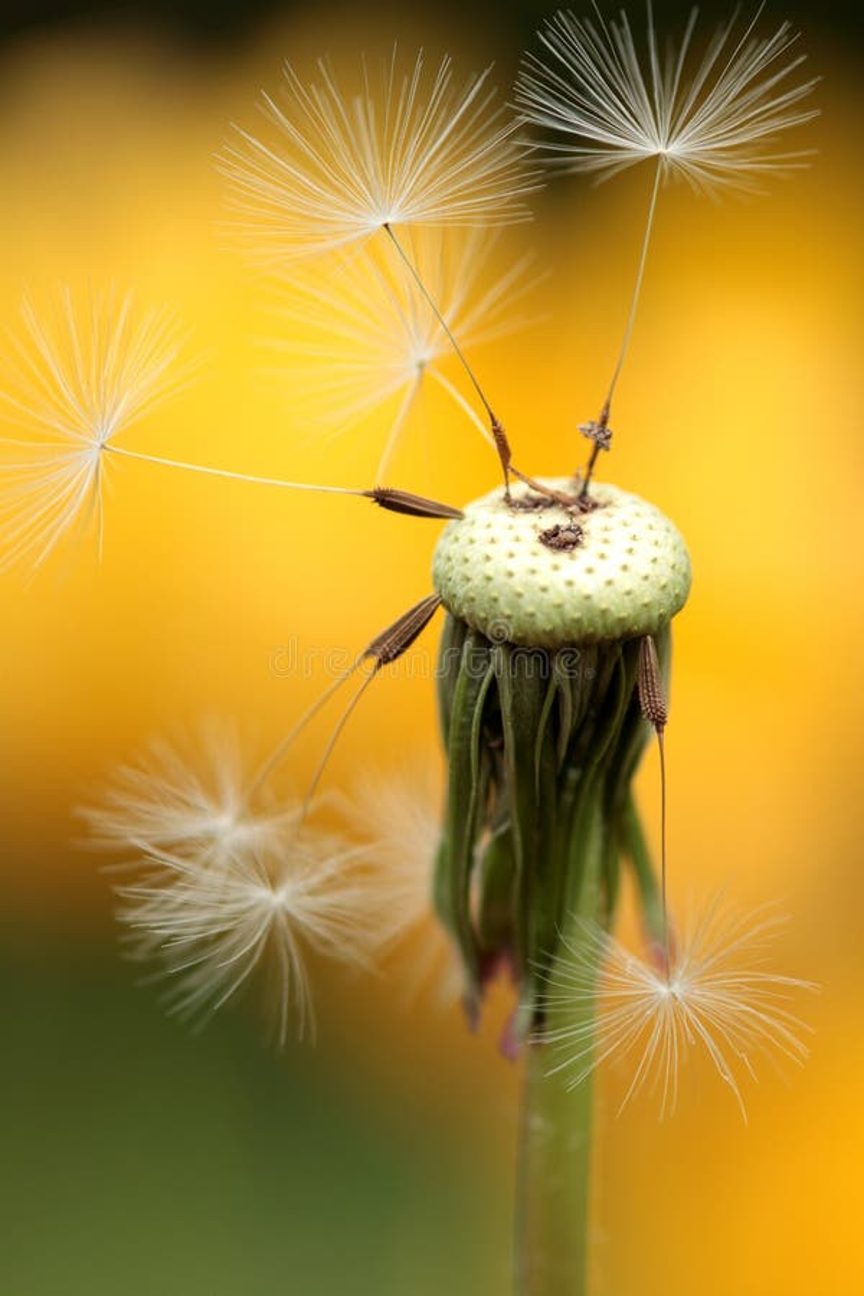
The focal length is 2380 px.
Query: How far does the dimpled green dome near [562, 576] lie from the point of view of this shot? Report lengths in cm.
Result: About 8.4 centimetres
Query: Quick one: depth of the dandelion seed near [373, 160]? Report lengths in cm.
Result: About 9.9 centimetres
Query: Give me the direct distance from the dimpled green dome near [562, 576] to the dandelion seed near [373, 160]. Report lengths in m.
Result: About 0.024 metres
